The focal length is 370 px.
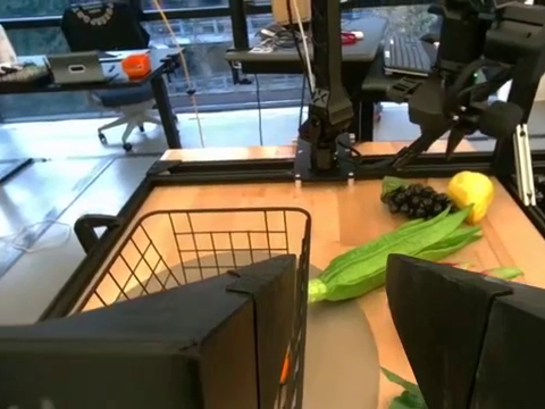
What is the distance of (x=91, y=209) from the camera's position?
2.424 meters

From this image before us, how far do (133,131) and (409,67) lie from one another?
2.838 m

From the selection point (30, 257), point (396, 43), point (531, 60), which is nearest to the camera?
point (531, 60)

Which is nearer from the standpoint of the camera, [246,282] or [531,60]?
[246,282]

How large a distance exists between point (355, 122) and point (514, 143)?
587 millimetres

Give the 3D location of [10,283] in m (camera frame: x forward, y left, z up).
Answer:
(1.927, 1.278, -0.389)

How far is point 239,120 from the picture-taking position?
10.291 ft

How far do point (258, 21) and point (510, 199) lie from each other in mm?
2486

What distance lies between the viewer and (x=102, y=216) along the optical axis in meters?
0.691

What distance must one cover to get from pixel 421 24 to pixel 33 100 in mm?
3579

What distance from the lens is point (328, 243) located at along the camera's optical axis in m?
0.606

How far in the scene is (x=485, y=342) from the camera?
0.057 meters

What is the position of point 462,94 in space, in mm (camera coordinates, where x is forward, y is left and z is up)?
(458, -250, 144)

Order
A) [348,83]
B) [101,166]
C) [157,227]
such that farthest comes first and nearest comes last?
[101,166], [348,83], [157,227]

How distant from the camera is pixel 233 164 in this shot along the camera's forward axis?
0.845 metres

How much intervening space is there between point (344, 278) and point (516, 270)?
231 millimetres

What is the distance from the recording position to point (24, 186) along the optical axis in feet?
9.061

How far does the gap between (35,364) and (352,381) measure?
0.421 meters

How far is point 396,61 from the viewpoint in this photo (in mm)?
1130

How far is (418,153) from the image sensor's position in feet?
2.371

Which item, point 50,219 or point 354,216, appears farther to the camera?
point 50,219

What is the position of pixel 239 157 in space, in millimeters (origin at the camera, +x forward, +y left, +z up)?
(892, 77, 112)

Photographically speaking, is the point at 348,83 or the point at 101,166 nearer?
the point at 348,83
